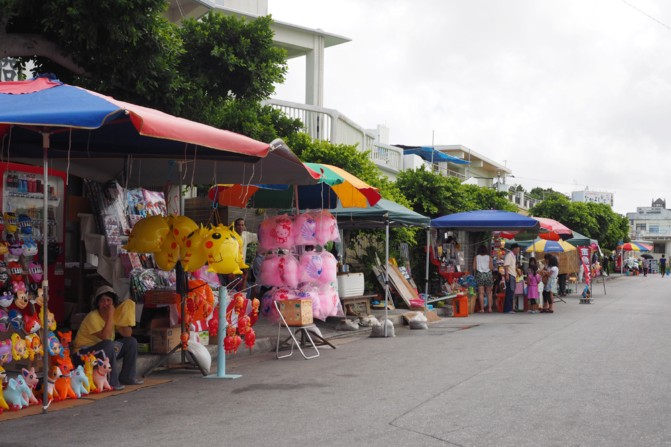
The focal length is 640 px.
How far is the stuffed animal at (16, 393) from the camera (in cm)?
616.0
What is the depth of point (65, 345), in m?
6.691
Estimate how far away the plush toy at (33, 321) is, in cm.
659.4
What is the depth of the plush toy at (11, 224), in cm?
744.5
